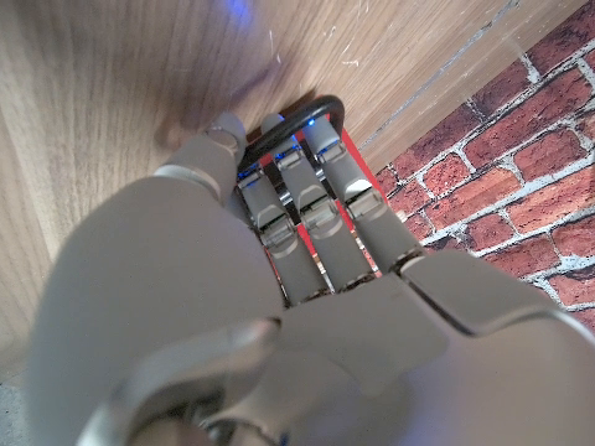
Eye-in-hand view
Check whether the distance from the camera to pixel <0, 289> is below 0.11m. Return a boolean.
False
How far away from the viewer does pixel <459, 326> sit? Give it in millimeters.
58mm.
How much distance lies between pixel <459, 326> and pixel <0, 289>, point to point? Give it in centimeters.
27.6cm.
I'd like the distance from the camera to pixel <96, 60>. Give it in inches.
4.2in.
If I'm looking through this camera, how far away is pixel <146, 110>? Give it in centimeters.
13.7cm.
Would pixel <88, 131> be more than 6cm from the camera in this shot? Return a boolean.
True
